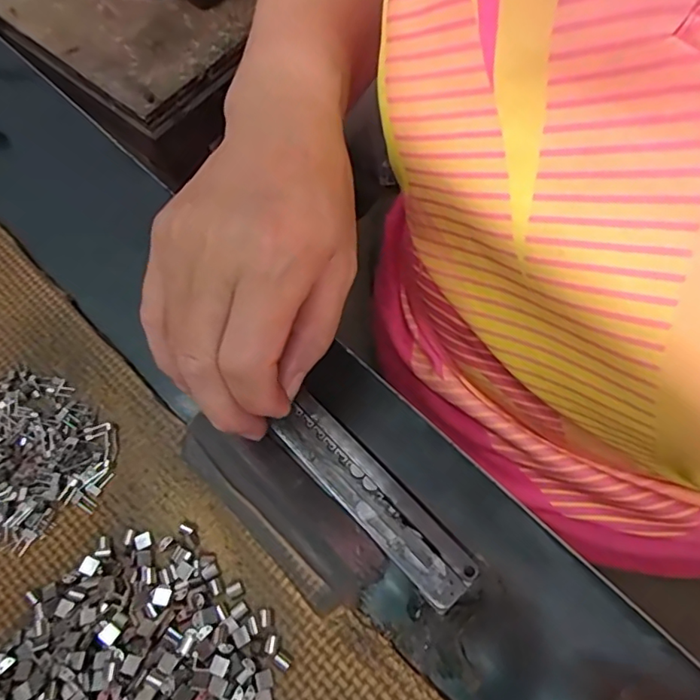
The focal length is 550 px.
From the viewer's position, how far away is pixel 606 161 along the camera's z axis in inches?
6.34

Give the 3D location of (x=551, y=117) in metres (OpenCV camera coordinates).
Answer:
(0.061, -0.070, 0.167)

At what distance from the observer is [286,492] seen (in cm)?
24.1

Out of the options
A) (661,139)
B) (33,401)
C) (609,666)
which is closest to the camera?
(661,139)

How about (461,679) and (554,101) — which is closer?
(554,101)

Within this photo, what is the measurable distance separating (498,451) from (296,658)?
0.16 meters

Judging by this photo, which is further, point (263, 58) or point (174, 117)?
point (174, 117)

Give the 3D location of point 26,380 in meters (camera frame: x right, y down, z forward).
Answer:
(-0.163, 0.015, 0.277)

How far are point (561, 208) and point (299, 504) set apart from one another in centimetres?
15.7

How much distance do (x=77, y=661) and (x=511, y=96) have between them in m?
0.25

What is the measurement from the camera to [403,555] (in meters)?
0.21

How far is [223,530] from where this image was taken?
241mm

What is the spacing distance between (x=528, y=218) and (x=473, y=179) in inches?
0.99

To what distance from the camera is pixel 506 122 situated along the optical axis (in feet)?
0.58

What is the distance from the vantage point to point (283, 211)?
196 mm

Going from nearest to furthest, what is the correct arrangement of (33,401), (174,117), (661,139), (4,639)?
(661,139) < (4,639) < (33,401) < (174,117)

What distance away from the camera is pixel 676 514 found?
27.1cm

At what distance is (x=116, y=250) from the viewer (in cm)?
48.7

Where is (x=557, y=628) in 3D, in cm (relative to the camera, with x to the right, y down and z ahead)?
(8.2, 11.0, 21.8)

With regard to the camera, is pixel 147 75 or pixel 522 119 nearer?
pixel 522 119

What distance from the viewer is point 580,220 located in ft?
0.56

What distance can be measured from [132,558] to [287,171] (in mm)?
173

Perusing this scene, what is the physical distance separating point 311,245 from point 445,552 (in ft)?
0.41
